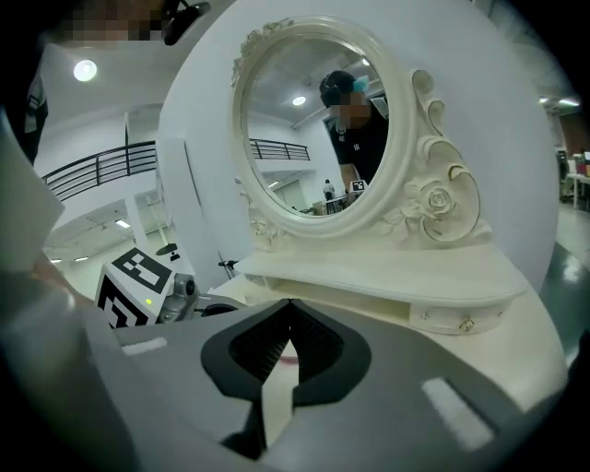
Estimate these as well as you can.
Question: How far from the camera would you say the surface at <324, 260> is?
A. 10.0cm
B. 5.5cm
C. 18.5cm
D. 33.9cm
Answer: D. 33.9cm

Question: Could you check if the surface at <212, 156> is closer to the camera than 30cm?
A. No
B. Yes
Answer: A. No

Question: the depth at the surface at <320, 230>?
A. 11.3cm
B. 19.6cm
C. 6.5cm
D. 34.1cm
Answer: D. 34.1cm

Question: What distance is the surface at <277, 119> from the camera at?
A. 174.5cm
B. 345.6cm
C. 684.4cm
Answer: B. 345.6cm

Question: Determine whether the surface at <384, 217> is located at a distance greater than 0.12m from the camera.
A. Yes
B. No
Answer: A. Yes

